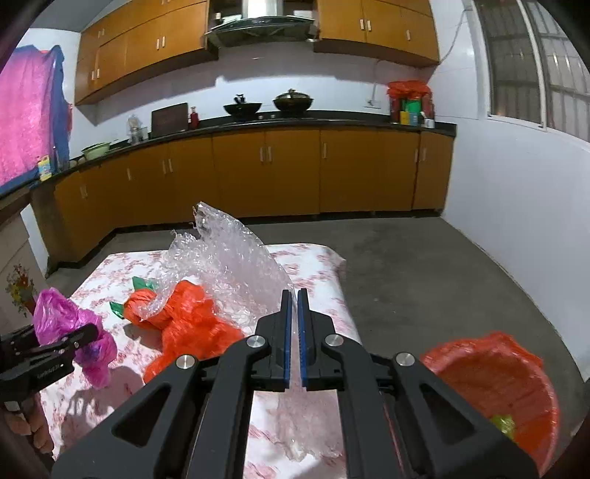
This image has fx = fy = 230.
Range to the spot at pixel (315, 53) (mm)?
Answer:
The camera is 1544 mm from the spot at pixel (315, 53).
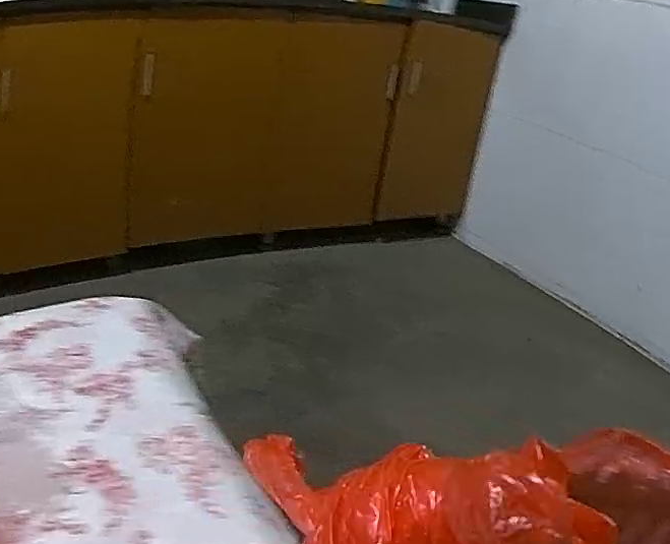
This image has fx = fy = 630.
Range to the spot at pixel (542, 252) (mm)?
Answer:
The camera is 1883 mm from the spot at pixel (542, 252).
